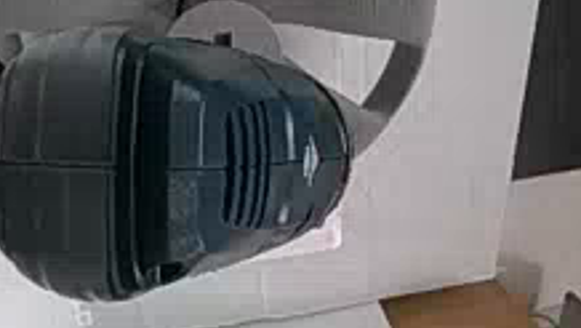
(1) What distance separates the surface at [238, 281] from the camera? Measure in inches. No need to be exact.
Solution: approx. 49 in
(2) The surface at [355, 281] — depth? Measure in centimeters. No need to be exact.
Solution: approx. 134 cm
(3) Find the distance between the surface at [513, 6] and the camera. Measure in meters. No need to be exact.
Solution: approx. 1.13 m
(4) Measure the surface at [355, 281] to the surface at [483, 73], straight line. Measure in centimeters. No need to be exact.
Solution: approx. 53 cm
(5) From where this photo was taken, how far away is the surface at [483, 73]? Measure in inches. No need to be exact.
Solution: approx. 46 in
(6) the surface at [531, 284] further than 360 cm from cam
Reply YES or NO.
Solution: NO
